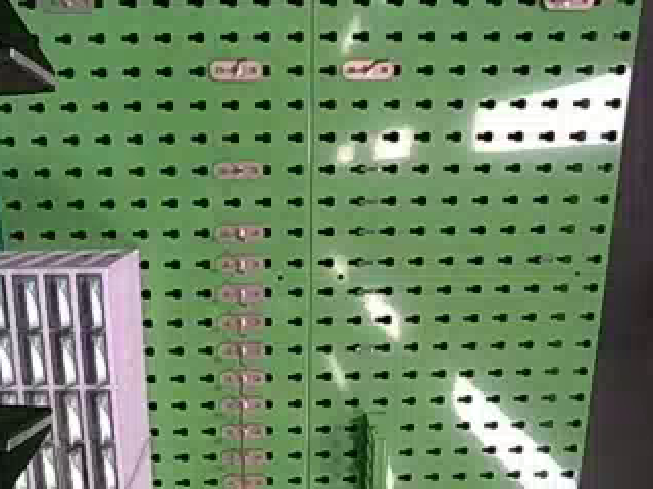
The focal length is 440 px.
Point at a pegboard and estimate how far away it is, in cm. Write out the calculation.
Pixel: (427, 204)
Endpoints: (7, 243), (609, 243)
Span in pixels = 609 - 7 = 602 px
Physical span ≈ 98.8 cm
Distance = focal length * physical span / span in pixels = 440 * 98.8 / 602 = 72.2 cm
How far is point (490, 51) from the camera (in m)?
0.668
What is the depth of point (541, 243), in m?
0.720
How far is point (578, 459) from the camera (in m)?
0.788
